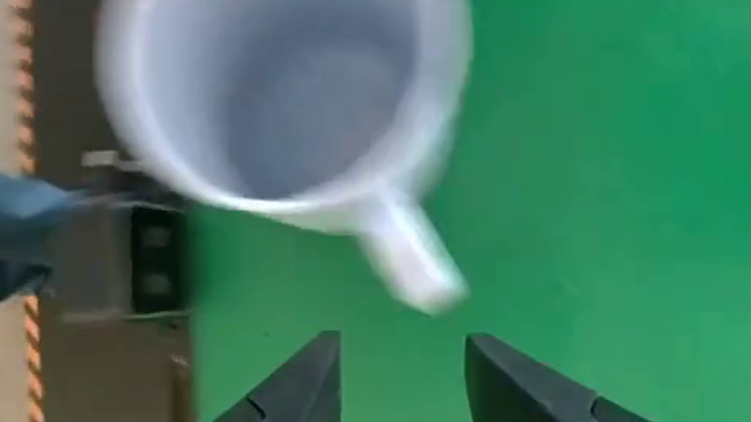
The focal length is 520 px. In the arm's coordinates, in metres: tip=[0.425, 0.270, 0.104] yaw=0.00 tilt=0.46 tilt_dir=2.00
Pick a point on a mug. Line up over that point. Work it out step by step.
Mug: at (214, 67)
Where the gripper would land: (446, 327)
Offset right in the image ≈ -0.071 m
Offset up in the image ≈ 0.087 m
Image right, in the arm's axes = (cos(yaw), sin(yaw)) = (cos(0.00), sin(0.00)) = (1.000, 0.000)
Image up, in the arm's axes = (-sin(yaw), cos(yaw)) = (0.000, 1.000)
Move = offset right × image right + offset up × image up = -0.071 × (1.000, 0.000) + 0.087 × (0.000, 1.000) = (-0.071, 0.087) m
Goal = tip + move = (0.425, 0.270) + (-0.071, 0.087) = (0.354, 0.357) m
Distance to move = √((-0.071)² + 0.087²) = 0.112 m
Already lined up (within 0.02 m)? 0.112 ≥ 0.02, so no
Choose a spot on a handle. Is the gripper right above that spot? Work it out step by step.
Handle: at (407, 252)
Where the gripper would land: (446, 327)
Offset right in the image ≈ -0.005 m
Offset up in the image ≈ 0.024 m
Image right, in the arm's axes = (cos(yaw), sin(yaw)) = (cos(0.00), sin(0.00)) = (1.000, 0.000)
Image up, in the arm's axes = (-sin(yaw), cos(yaw)) = (0.000, 1.000)
Move = offset right × image right + offset up × image up = -0.005 × (1.000, 0.000) + 0.024 × (0.000, 1.000) = (-0.005, 0.024) m
Goal = tip + move = (0.425, 0.270) + (-0.005, 0.024) = (0.420, 0.294) m
Distance to move = √((-0.005)² + 0.024²) = 0.025 m
Lined up (within 0.02 m)? 0.025 ≥ 0.02, so no
